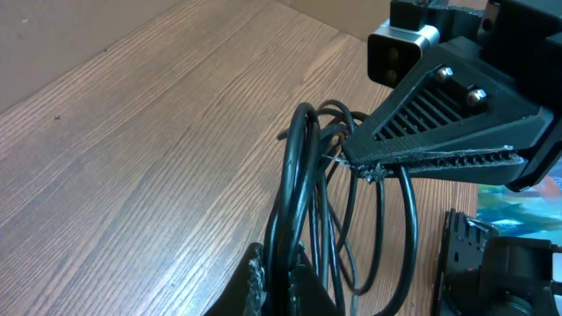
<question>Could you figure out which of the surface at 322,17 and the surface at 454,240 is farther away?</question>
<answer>The surface at 322,17.</answer>
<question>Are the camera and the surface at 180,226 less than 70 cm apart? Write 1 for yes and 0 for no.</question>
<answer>1</answer>
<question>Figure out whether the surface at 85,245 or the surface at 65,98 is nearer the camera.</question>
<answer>The surface at 85,245.</answer>
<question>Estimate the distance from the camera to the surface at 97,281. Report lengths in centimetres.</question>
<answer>36.2 cm.</answer>
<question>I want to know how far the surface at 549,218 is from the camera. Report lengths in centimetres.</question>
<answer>93.6 cm.</answer>
